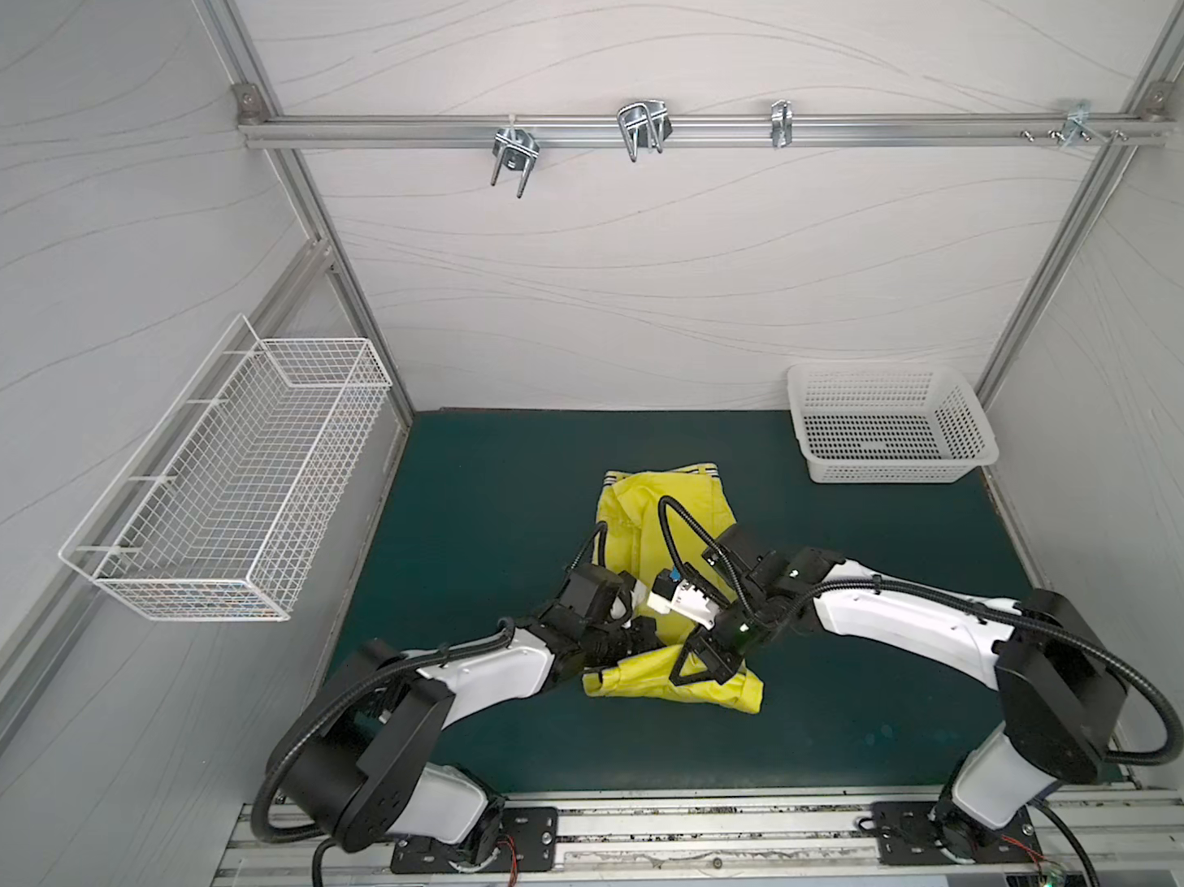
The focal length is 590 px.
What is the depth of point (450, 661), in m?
0.53
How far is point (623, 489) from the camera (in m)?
1.03
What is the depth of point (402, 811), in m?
0.47
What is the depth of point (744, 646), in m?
0.72
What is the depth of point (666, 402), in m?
1.25
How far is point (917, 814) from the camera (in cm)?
76.4
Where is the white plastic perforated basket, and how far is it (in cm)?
(925, 424), 121.4 cm
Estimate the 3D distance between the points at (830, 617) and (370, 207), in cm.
90.3
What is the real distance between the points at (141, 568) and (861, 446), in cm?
108.7
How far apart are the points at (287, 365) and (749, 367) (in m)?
0.78
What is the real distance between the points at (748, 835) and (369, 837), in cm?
50.5
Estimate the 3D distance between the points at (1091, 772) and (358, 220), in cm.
114.2
